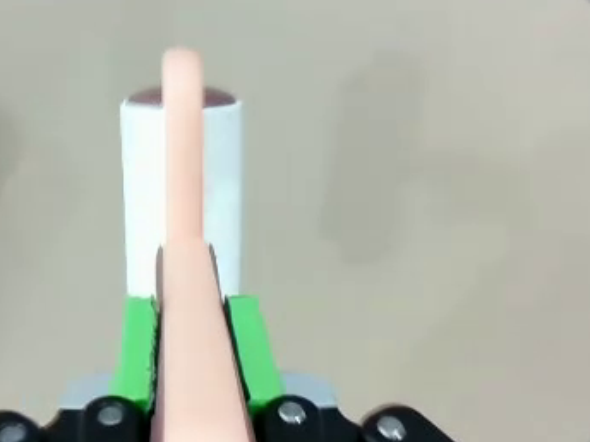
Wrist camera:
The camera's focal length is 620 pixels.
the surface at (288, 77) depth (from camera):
43.6 cm
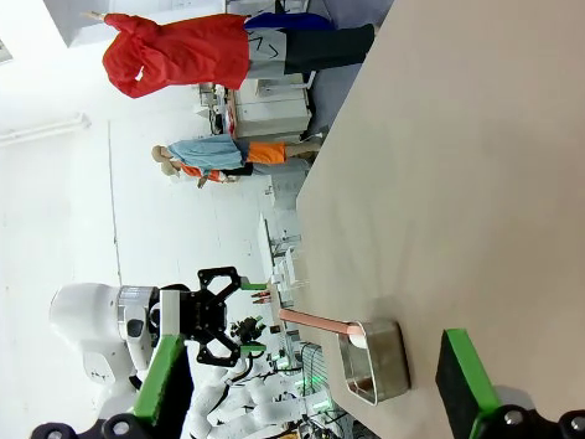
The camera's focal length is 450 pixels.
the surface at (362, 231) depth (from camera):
73.2 cm
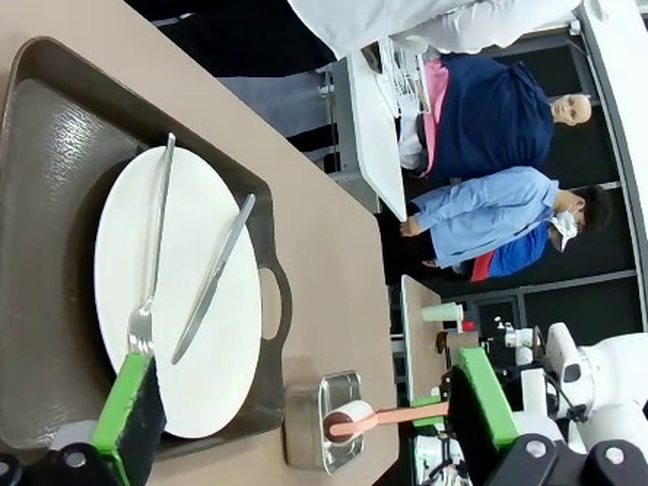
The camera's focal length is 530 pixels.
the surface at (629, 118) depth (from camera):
391.3 cm
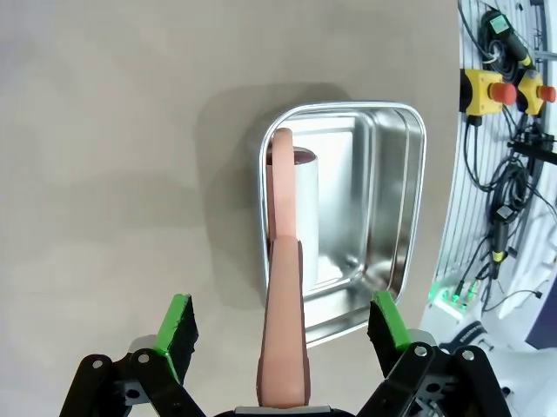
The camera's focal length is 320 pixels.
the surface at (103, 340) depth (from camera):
22.9 cm
